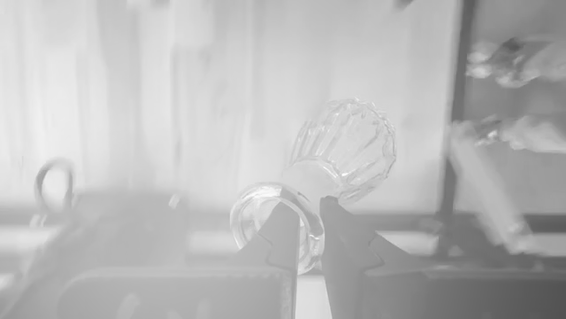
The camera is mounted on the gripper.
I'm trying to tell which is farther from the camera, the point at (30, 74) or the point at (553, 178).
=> Probably the point at (553, 178).
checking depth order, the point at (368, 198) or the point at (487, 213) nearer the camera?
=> It looks like the point at (487, 213) is nearer.
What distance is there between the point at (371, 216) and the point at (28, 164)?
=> I'd say 39.0 cm.
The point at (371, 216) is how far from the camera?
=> The depth is 33.8 cm.
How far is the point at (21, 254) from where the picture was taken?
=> Roughly 31.6 cm.
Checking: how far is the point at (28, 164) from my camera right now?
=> Looks like 31.1 cm.
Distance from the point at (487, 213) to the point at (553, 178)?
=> ~16.5 cm
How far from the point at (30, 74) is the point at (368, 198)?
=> ~39.4 cm
